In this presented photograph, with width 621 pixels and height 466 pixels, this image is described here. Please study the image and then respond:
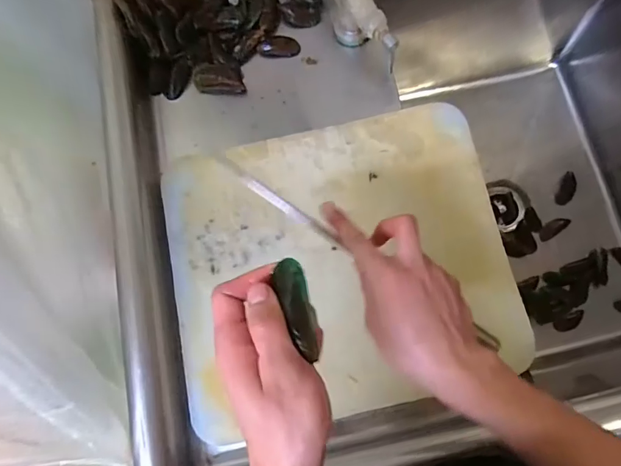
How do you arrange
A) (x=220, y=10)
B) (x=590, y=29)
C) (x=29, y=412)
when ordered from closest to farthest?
1. (x=29, y=412)
2. (x=220, y=10)
3. (x=590, y=29)

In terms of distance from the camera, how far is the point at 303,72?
0.626m

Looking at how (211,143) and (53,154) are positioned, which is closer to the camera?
(53,154)

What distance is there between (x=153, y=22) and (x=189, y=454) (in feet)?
1.736

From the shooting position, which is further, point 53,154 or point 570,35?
point 570,35

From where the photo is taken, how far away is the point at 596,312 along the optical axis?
2.634 ft

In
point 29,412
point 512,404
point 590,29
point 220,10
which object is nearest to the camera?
point 512,404

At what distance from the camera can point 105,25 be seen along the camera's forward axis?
1.968ft

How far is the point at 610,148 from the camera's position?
0.874 metres

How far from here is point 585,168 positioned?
866 millimetres

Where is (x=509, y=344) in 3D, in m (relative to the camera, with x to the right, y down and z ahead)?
(0.232, 0.131, 0.496)

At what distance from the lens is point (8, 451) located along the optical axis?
1.347ft

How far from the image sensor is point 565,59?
909 millimetres

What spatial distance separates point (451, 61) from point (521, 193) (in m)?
0.327

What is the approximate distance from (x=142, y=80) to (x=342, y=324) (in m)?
0.417

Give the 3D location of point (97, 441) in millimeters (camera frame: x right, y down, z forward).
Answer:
(-207, 204, 453)

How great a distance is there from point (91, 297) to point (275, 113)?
321 millimetres

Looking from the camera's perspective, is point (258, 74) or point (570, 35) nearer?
point (258, 74)

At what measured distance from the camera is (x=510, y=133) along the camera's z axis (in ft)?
3.078

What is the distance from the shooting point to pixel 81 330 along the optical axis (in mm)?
488

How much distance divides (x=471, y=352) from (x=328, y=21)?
20.13 inches

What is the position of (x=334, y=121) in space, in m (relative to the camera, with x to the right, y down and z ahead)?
(0.035, -0.153, 0.608)

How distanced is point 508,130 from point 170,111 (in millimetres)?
705
